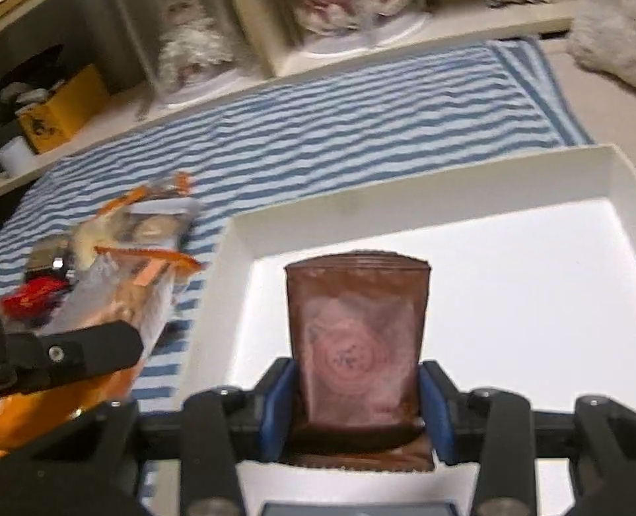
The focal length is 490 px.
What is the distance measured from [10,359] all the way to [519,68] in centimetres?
55.0

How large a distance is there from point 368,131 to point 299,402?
419 mm

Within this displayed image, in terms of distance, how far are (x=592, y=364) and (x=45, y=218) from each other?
66.7 centimetres

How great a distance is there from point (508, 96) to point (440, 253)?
0.712ft

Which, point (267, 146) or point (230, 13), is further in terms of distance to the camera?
point (230, 13)

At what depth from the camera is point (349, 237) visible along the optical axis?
0.412 meters

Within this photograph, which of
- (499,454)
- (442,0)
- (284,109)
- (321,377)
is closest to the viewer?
(499,454)

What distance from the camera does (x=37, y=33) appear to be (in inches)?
35.77

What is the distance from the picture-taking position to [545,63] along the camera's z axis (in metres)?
0.497

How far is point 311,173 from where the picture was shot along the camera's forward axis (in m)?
0.492

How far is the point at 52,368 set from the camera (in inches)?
5.09

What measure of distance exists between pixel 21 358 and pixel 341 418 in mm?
92

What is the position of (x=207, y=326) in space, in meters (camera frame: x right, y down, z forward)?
(-0.082, 0.051, 0.354)

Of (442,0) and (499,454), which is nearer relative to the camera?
(499,454)

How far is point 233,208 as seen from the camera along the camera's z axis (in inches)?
19.51

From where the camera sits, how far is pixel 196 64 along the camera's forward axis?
26.80 inches

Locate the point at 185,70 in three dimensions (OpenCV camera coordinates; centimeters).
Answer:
(-20.4, -28.3, 68.9)

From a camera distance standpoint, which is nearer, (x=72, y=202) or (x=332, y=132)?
(x=332, y=132)

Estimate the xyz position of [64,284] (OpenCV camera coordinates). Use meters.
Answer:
(-0.278, 0.029, 0.486)

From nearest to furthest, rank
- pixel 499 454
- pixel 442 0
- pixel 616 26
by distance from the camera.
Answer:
pixel 499 454
pixel 616 26
pixel 442 0

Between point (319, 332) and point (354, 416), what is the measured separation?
24mm

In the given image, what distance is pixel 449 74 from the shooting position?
528mm

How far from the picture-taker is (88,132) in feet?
2.664
